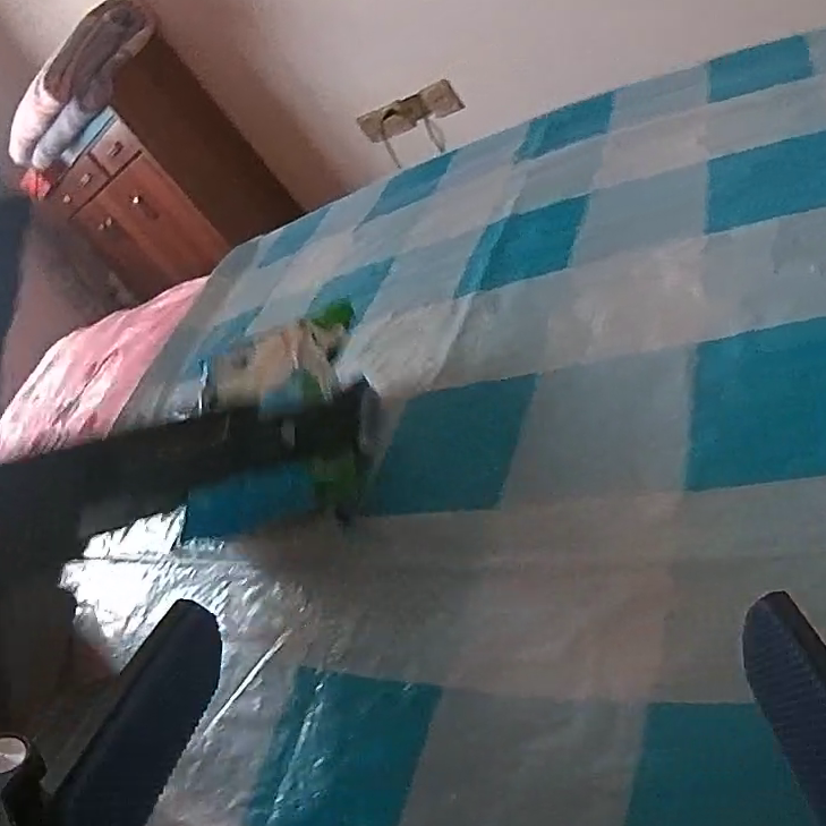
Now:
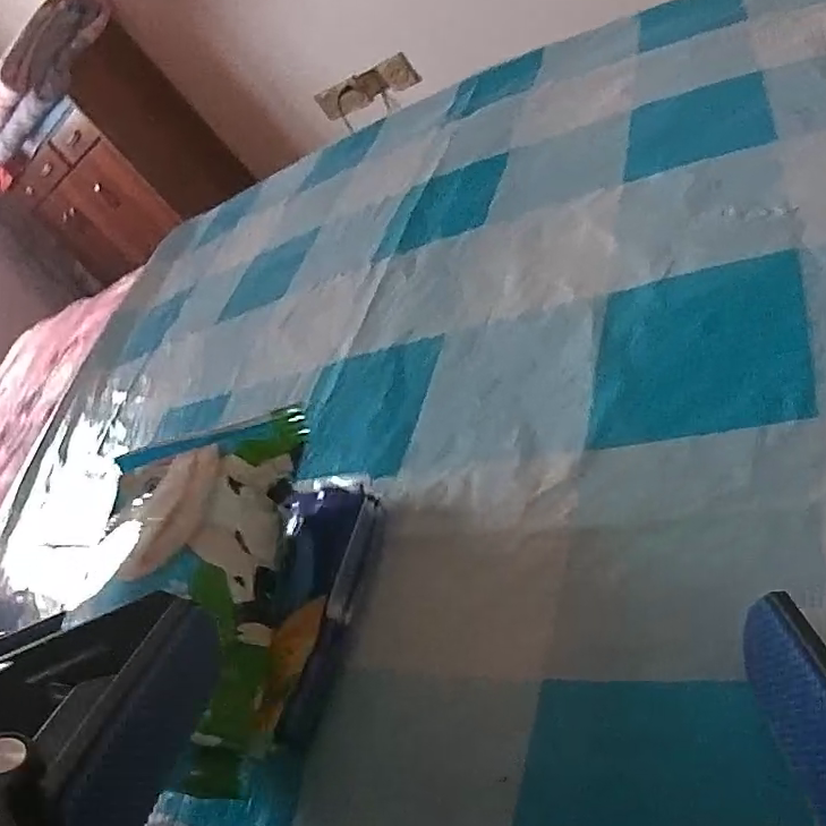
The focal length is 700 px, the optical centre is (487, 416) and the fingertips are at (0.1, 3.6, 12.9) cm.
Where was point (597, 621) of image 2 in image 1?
[702, 648]
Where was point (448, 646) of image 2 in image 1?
[553, 671]
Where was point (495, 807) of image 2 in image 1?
[604, 820]
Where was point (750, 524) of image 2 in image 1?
out of view
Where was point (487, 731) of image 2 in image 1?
[595, 749]
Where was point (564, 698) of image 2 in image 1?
[672, 719]
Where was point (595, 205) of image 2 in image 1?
[680, 255]
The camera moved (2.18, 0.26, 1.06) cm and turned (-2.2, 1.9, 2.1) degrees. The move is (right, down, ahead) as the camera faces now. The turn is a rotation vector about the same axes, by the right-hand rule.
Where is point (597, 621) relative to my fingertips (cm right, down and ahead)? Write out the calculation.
Same point in image 1: (702, 648)
Lens distortion: too large to triangulate
Estimated depth: about 13.7 cm
Right of the camera: about 2.2 cm
Down from the camera: about 4.2 cm
From the fingertips = (right, down, depth) - fingertips = (2.2, 4.2, 13.7) - (0.1, 3.6, 12.9) = (2.1, 0.6, 0.8) cm
If I closed now, would that point be between the fingertips? maybe
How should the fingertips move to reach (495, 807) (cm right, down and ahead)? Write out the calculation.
Same point in image 1: (604, 820)
Lens distortion: too large to triangulate
Estimated depth: about 12.2 cm
Right of the camera: about 0.2 cm
Down from the camera: about 7.7 cm
From the fingertips = (right, down, depth) - fingertips = (0.2, 7.7, 12.2) - (0.1, 3.6, 12.9) = (0.1, 4.1, -0.7) cm
If I closed now, would that point be between the fingertips? no
